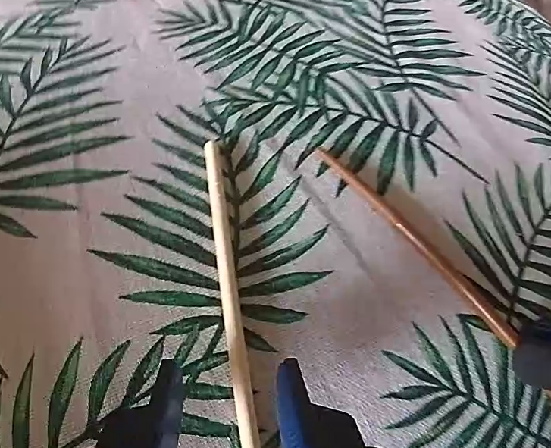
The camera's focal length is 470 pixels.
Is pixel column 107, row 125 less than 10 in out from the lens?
yes
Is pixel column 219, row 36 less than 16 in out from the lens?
yes
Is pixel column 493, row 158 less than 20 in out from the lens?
yes
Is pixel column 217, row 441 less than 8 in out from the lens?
yes
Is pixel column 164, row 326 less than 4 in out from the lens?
no
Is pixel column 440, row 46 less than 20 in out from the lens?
yes
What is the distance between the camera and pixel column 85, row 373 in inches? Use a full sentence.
The image puts pixel column 85, row 373 at a depth of 5.1 in.
